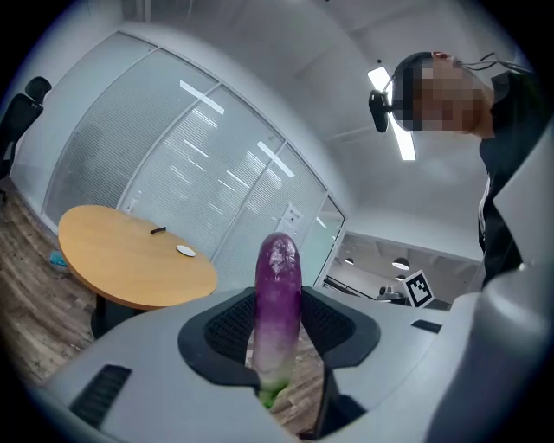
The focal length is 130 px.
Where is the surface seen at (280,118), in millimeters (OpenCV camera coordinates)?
(39, -1401, 1501)

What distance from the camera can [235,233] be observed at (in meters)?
1.456

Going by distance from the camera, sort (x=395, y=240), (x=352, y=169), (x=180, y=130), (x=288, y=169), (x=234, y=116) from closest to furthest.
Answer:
1. (x=180, y=130)
2. (x=234, y=116)
3. (x=288, y=169)
4. (x=395, y=240)
5. (x=352, y=169)

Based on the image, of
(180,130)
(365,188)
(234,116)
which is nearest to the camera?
(180,130)

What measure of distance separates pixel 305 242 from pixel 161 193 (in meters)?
2.039

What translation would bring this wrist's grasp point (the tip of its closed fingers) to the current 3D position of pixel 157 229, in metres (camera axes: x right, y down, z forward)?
(-0.960, 0.008, 0.710)

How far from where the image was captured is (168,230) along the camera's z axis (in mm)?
1068

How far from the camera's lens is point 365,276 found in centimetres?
619.3

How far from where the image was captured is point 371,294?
5.509m

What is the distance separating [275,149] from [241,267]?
157.4 cm

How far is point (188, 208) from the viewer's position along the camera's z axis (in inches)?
45.29

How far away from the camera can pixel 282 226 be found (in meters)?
1.780

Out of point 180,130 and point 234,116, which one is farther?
point 234,116

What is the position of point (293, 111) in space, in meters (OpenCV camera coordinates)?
(0.234, -1.640, 1.580)

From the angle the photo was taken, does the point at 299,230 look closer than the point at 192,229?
No

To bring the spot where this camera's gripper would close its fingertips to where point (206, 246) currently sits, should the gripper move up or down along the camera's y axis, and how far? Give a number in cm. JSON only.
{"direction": "down", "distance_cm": 20.8}

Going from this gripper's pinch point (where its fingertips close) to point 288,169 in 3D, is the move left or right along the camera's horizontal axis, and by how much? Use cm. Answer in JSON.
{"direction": "right", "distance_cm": 14.9}

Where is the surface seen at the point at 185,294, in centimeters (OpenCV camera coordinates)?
(-41.0, 32.7, 47.0)

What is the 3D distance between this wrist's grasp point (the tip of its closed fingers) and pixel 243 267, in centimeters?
160.3

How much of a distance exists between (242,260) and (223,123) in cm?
160.5

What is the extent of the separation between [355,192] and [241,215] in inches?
103.59

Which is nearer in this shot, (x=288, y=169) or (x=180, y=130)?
(x=180, y=130)

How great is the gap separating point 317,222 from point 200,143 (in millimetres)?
2024

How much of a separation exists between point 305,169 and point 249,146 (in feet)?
2.964

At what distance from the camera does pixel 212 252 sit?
1.338 metres

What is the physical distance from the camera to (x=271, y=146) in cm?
152.0

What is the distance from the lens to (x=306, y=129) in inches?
69.21
